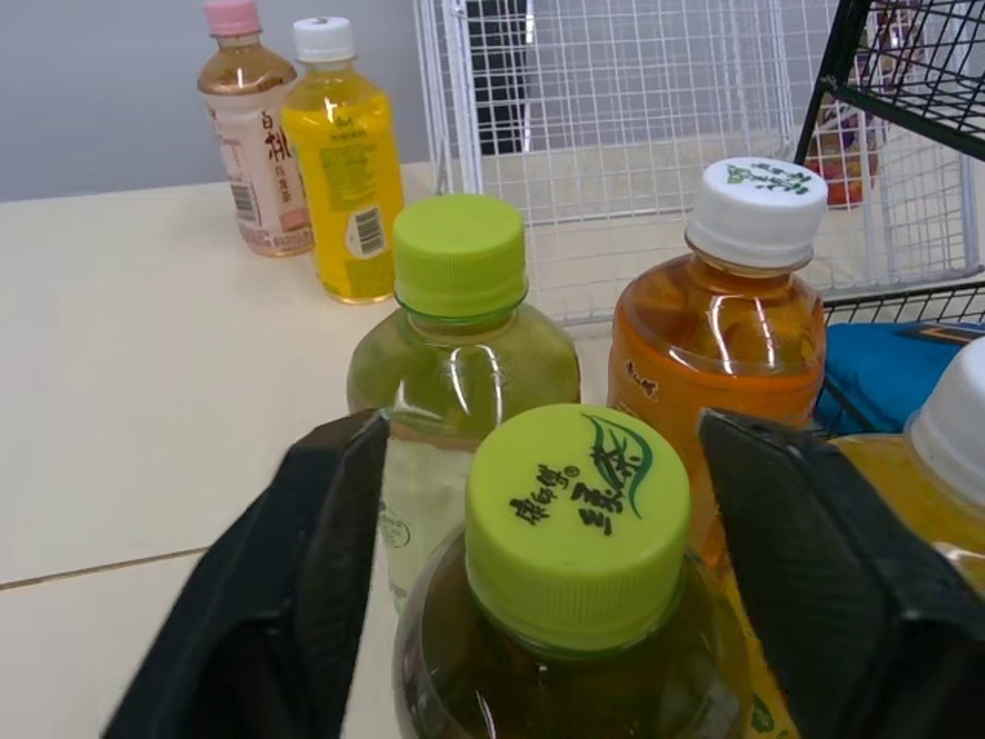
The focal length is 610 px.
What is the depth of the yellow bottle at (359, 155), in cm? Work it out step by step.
Physical size ~ 5.6 cm
Edge pixels: (301, 170), (396, 147)
Size in pixels = sqrt((396 - 301)**2 + (170 - 147)**2) = 98 px
Depth = focal length * physical size / size in pixels = 610 * 5.6 / 98 = 34.9 cm
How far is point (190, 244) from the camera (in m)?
0.450
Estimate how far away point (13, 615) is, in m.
0.228
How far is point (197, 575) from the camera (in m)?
0.064
